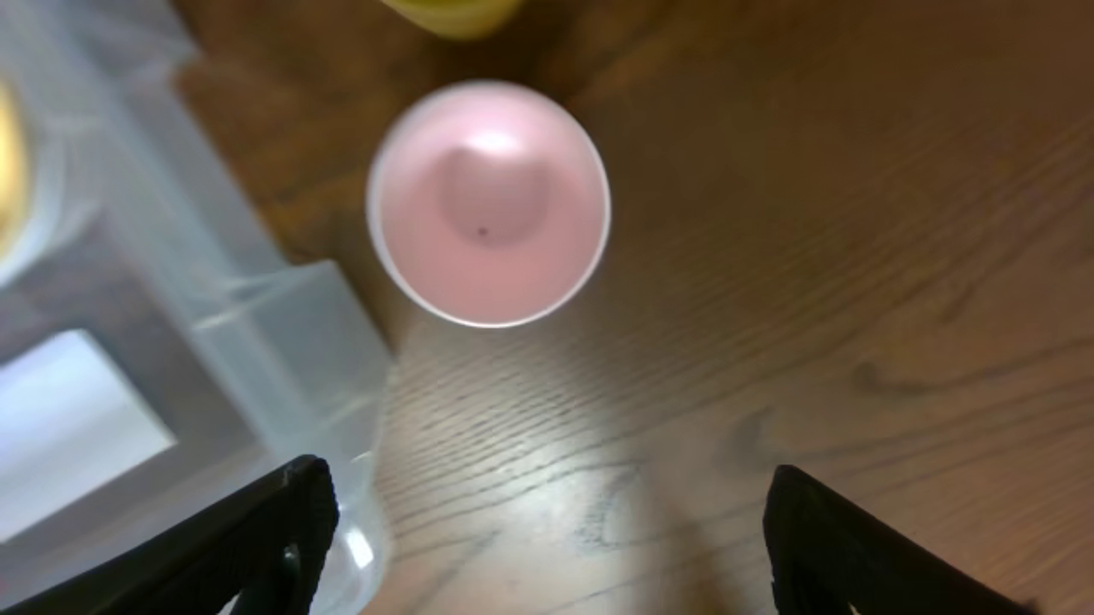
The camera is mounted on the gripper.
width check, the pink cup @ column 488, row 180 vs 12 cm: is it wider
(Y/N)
N.

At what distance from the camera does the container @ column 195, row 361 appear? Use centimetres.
26.6

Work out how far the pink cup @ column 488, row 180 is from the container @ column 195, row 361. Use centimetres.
16.6

